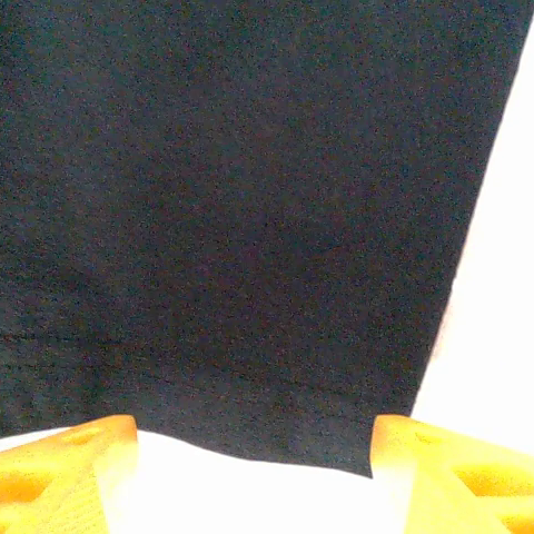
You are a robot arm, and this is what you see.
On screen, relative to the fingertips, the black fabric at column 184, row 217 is higher.
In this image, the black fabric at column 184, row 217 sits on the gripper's left.
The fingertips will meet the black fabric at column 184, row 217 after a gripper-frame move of 0.017 m to the left, 0.038 m up and 0.033 m forward.
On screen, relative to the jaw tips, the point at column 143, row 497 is lower.
